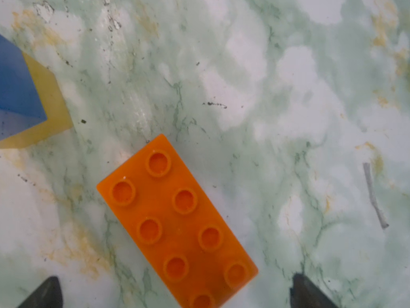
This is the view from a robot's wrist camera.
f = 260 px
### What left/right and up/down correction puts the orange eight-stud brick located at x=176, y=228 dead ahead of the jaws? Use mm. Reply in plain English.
Lining the jaws up with the orange eight-stud brick located at x=176, y=228 requires a translation of 2 mm left and 14 mm up.

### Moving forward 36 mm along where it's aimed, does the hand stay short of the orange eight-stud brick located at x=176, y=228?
Nope.

